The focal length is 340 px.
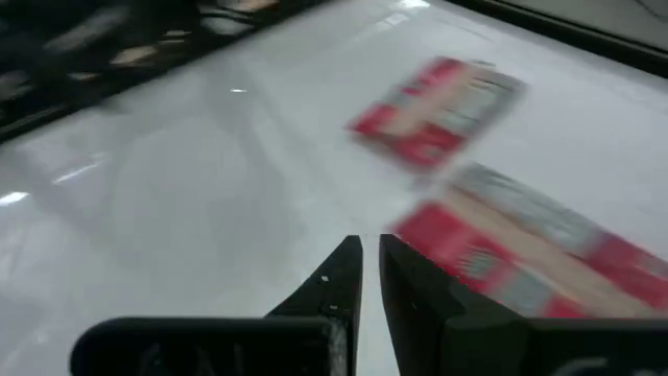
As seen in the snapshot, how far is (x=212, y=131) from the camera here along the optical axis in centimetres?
41.8

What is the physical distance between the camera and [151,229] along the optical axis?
330 mm

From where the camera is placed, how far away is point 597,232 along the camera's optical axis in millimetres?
230

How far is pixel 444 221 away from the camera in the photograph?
25.7cm

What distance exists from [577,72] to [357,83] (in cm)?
24.1

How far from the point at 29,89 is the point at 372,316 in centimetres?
29.4

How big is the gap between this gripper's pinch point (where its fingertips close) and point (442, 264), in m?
0.15

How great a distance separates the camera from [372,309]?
0.24 meters

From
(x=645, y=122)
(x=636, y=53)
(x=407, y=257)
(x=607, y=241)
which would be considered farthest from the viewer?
(x=636, y=53)

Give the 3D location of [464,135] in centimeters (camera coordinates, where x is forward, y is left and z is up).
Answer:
(32.8, -12.6, 5.3)

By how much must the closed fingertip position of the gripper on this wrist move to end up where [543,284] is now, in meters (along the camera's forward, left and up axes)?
(0.102, -0.121, -0.041)

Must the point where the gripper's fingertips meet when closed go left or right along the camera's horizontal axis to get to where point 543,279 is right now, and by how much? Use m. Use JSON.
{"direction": "right", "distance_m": 0.122}

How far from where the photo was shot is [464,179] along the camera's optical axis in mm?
284

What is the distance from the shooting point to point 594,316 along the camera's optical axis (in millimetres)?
194

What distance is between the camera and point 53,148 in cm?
46.5

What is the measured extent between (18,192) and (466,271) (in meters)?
0.52

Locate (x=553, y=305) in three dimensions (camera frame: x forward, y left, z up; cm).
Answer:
(20.3, -13.2, -7.0)

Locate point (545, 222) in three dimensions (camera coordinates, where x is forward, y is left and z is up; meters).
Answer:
(0.241, -0.151, -0.024)

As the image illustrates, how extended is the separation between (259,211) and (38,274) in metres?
0.22

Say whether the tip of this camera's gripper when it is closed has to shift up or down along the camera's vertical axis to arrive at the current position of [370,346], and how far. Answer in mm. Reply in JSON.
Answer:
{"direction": "down", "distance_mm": 85}

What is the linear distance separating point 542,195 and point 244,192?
26.2 cm

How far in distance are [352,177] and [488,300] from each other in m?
0.26

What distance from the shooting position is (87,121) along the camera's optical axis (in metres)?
0.50

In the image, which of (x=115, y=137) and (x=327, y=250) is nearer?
(x=327, y=250)

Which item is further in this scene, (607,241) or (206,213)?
(206,213)

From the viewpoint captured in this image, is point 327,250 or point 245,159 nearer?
point 327,250

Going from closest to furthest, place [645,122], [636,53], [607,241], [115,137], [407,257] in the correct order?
[407,257] < [607,241] < [645,122] < [636,53] < [115,137]
